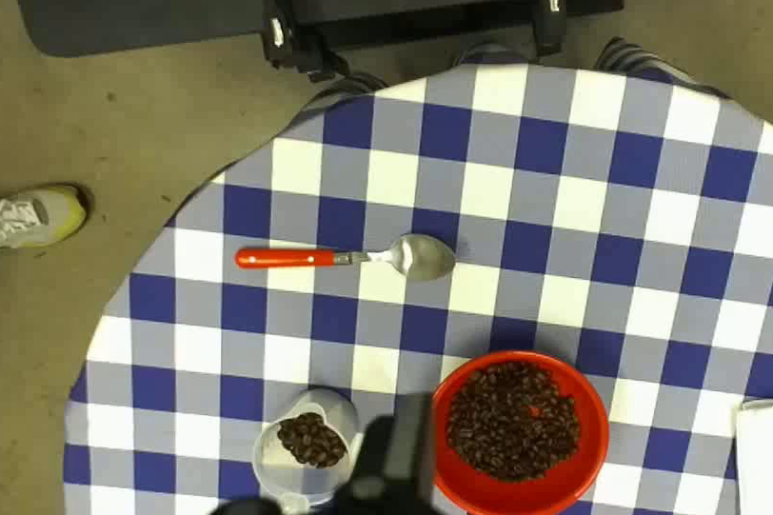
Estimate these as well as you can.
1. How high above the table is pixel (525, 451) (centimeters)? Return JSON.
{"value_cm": 1.7}
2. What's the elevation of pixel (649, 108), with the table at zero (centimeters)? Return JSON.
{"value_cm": 0.0}
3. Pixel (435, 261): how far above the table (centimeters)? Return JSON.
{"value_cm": 2.2}
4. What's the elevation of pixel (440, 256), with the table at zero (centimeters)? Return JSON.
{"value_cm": 2.1}
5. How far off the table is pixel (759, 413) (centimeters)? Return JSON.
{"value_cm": 1.5}
